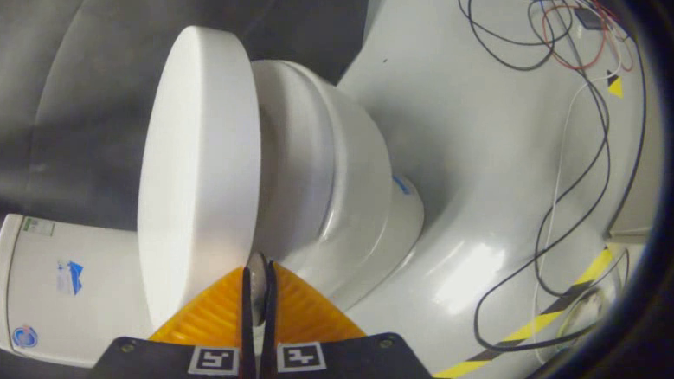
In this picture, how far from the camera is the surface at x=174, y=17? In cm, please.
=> Approximately 40.8 centimeters.
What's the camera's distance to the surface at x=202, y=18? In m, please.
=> The surface at x=202, y=18 sits about 0.445 meters away.
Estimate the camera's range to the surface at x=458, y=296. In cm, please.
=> Around 42.0 centimeters.
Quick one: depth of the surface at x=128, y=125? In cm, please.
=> About 53.2 centimeters.
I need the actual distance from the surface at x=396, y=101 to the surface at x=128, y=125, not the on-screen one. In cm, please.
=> Close to 65.6 centimeters.
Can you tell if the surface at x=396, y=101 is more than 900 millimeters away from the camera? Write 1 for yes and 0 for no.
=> 0
